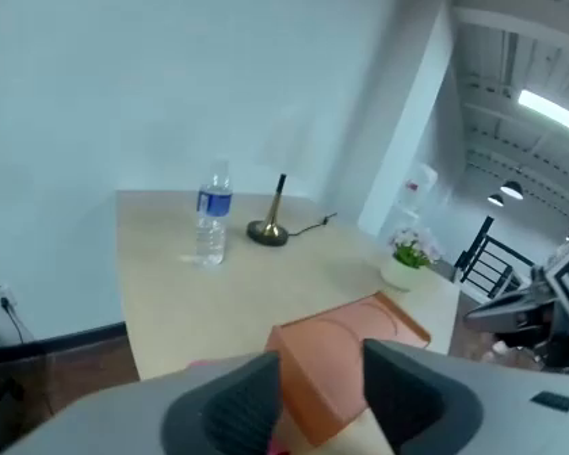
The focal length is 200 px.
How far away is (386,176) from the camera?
54.49 inches

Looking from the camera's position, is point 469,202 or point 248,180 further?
point 469,202

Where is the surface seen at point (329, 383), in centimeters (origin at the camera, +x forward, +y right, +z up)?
(18.6, 4.6, -17.4)

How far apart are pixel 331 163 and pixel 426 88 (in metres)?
0.950

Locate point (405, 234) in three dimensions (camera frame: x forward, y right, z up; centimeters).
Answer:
(52.9, 35.0, -1.7)

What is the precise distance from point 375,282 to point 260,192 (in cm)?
74.2

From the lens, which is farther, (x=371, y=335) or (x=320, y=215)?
(x=320, y=215)

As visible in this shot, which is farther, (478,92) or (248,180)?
(478,92)

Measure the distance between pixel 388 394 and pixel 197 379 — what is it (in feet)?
0.281

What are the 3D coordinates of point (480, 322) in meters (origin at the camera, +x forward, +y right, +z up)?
(0.181, 0.260, -0.126)

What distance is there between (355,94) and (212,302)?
139.5cm

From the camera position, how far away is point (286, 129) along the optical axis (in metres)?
0.487

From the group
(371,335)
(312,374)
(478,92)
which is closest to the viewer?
(312,374)

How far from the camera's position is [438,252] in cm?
49.1

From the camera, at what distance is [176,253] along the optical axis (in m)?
0.445

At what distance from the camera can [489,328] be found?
0.168m

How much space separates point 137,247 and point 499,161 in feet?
21.123

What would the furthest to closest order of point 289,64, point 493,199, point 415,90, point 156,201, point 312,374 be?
point 493,199, point 415,90, point 289,64, point 156,201, point 312,374

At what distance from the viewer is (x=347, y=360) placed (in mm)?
219

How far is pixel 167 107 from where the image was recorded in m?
0.652

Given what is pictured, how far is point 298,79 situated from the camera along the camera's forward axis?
0.895 meters

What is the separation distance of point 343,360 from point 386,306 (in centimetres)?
16.8

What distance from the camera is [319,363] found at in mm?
210
